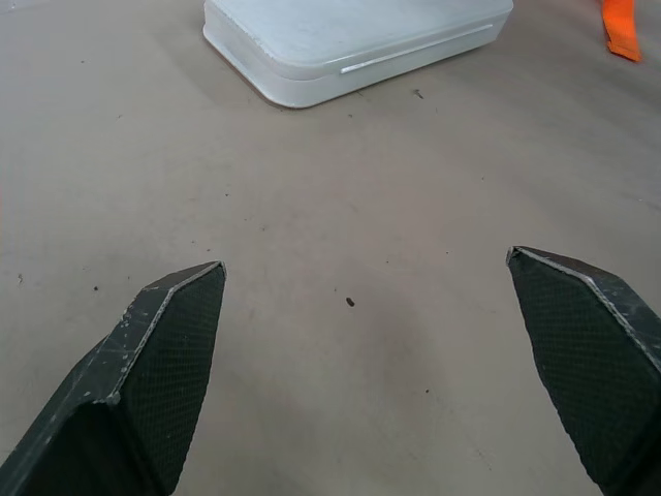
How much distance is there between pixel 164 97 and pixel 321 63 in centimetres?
7.8

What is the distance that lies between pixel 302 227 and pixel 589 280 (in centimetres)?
11.4

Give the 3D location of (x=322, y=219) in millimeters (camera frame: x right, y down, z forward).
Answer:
(-3, -13, 173)

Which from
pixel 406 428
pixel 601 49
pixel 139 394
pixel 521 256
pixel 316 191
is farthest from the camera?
pixel 601 49

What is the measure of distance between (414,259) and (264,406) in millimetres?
84

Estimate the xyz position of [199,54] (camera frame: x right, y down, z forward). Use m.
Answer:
(-0.072, -0.108, 0.222)

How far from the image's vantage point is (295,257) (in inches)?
6.29

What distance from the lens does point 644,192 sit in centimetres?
22.8

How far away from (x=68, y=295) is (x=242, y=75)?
0.143 meters

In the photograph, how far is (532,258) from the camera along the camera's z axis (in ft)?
0.291

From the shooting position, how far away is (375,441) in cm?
12.6

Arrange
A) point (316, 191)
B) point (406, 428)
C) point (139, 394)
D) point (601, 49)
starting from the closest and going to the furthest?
point (139, 394) < point (406, 428) < point (316, 191) < point (601, 49)

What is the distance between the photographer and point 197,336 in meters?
0.081

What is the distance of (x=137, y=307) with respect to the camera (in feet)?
0.231

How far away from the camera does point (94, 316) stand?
131mm

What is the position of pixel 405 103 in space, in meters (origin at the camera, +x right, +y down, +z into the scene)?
(0.042, -0.082, 0.230)

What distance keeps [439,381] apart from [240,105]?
0.157 metres

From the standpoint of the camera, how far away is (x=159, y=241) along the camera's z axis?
152mm

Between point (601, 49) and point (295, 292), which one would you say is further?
point (601, 49)

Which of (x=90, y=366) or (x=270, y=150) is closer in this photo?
(x=90, y=366)

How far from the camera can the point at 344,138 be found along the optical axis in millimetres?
204

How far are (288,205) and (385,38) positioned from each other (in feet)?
0.349

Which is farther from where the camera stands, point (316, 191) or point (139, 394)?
point (316, 191)
